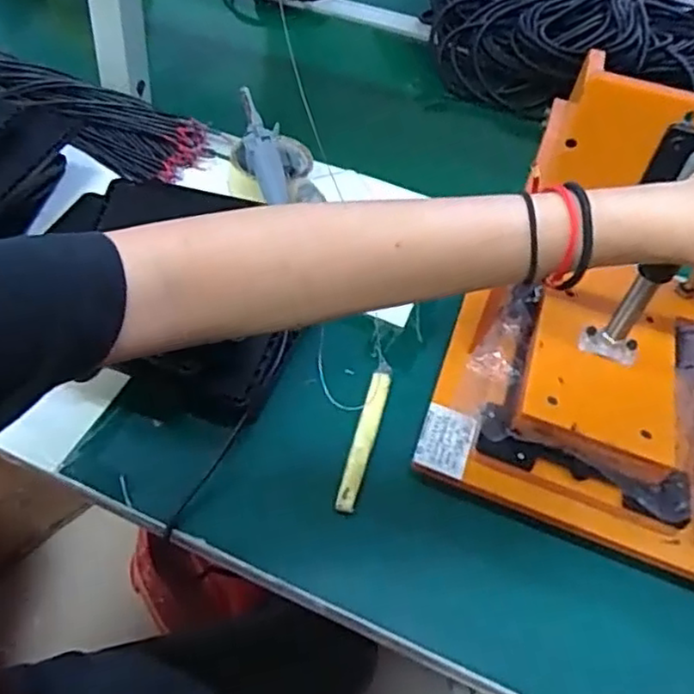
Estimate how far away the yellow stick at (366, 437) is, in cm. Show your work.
Edge pixels: (386, 363), (342, 514)
Real span ≈ 12.2 cm
Span in the image = sqrt((386 - 342)^2 + (514 - 363)^2) = 157 px
Focal length ≈ 660 px
Depth = focal length * real span / span in the image = 660 * 12.2 / 157 = 51.3 cm
